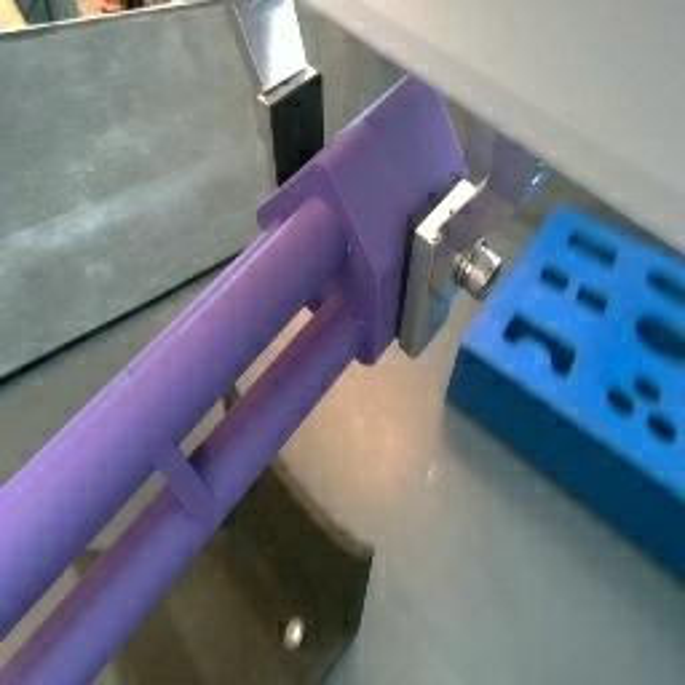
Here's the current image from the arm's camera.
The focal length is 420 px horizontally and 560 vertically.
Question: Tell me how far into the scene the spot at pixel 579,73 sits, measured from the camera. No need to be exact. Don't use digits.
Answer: Fifty-nine millimetres.

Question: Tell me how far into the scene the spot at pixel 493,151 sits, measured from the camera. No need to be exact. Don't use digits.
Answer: Ninety-seven millimetres.

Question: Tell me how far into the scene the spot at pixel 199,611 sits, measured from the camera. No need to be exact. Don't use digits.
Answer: Two hundred thirty-eight millimetres.

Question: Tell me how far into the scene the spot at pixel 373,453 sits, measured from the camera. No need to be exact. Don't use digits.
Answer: Three hundred fifteen millimetres.

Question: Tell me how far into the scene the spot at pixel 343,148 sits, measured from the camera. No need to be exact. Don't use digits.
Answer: One hundred ten millimetres.

